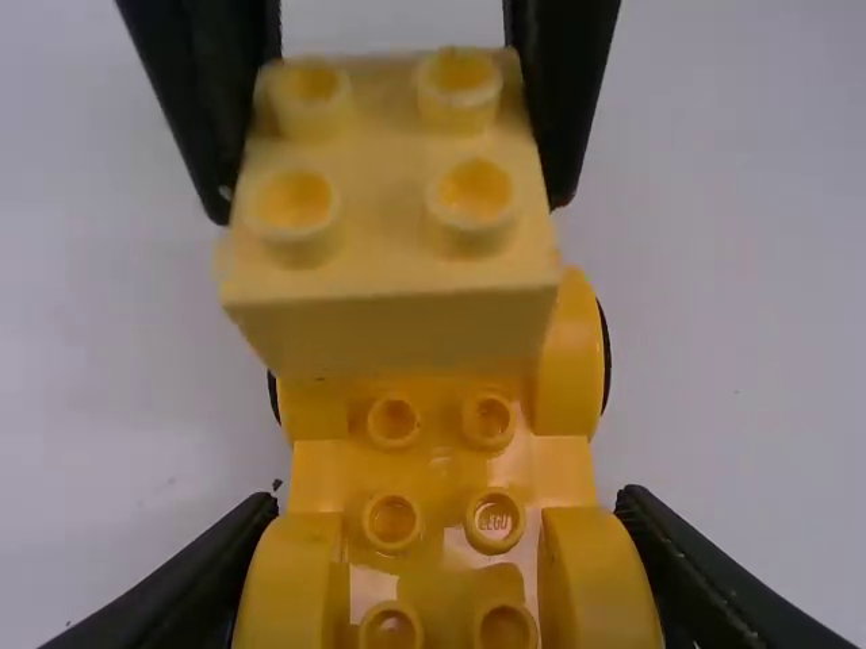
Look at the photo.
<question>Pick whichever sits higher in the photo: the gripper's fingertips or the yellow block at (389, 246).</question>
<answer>The yellow block at (389, 246).</answer>
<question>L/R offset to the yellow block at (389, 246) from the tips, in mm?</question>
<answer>Left 6mm.</answer>
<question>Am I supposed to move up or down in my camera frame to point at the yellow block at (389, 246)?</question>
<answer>Up.</answer>
